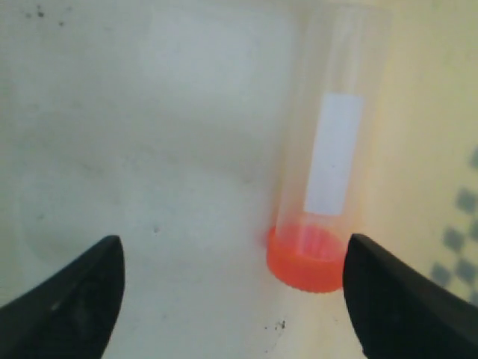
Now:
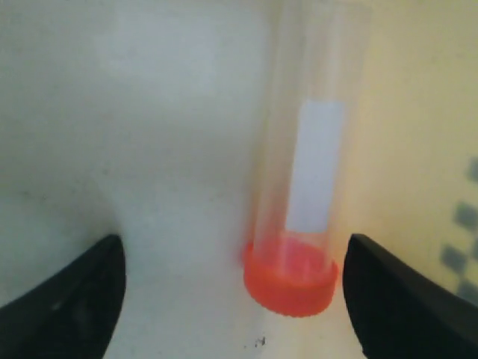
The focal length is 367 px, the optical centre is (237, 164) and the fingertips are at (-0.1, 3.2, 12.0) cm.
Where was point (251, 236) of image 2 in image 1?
[274, 221]
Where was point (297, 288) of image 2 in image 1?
[314, 264]
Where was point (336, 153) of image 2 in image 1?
[353, 144]
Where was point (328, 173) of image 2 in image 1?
[344, 161]
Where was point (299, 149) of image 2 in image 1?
[319, 139]
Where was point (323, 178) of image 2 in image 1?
[340, 166]
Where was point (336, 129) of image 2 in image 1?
[353, 122]
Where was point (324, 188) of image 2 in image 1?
[341, 175]
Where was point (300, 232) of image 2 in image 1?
[318, 214]
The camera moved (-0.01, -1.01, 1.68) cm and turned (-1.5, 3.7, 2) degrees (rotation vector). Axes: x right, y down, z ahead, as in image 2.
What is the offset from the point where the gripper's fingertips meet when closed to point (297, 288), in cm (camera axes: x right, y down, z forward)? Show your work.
Same point in image 1: (314, 264)
Lens distortion: small
Without the rotation = (314, 264) rotated by (1.5, -3.7, -2) degrees = (292, 250)
Parallax in y = 250 - 288 = -38 px
Pixels from centre = 250 - 164 = 86 px
Depth = (focal length · move down - pixels from centre · move ahead) / parallax = (367 · (-1.01) - 86 · 1.68) / (-38) = (-370.67 - 144.48) / (-38) = -515.15 / (-38) = 13.6 cm
Right of the camera = (x - centre x) · depth / focal length = (297 - 237) · 13.6 / 367 = 2.2 cm
Down from the camera = (y - centre y) · depth / focal length = (288 - 164) · 13.6 / 367 = 4.6 cm
Offset = (right, down, depth) - fingertips = (2.2, 4.6, 13.6) - (-0.1, 3.2, 12.0) = (2.3, 1.4, 1.6) cm
If I closed now, would that point be between the fingertips? maybe
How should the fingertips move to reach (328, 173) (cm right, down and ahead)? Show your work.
Same point in image 1: (344, 161)
Lens distortion: small
Without the rotation = (344, 161) rotated by (1.5, -3.7, -2) degrees = (318, 148)
Parallax in y = 148 - 173 = -25 px
Pixels from centre = 148 - 164 = -16 px
Depth = (focal length · move down - pixels from centre · move ahead) / parallax = (367 · (-1.01) - (-16) · 1.68) / (-25) = (-370.67 - (-26.88)) / (-25) = -343.79 / (-25) = 13.8 cm
Right of the camera = (x - centre x) · depth / focal length = (328 - 237) · 13.8 / 367 = 3.4 cm
Down from the camera = (y - centre y) · depth / focal length = (173 - 164) · 13.8 / 367 = 0.3 cm
Offset = (right, down, depth) - fingertips = (3.4, 0.3, 13.8) - (-0.1, 3.2, 12.0) = (3.5, -2.9, 1.8) cm
If I closed now, would that point be between the fingertips? no
